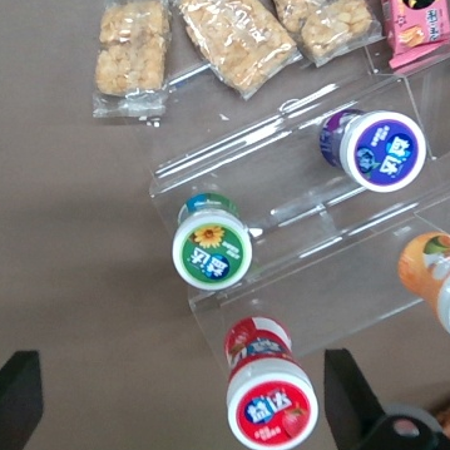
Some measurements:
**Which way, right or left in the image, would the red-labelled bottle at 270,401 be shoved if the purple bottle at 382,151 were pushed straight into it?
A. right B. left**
B.

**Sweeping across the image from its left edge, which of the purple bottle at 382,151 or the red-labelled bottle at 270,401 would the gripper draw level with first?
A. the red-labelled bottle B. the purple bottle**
A.

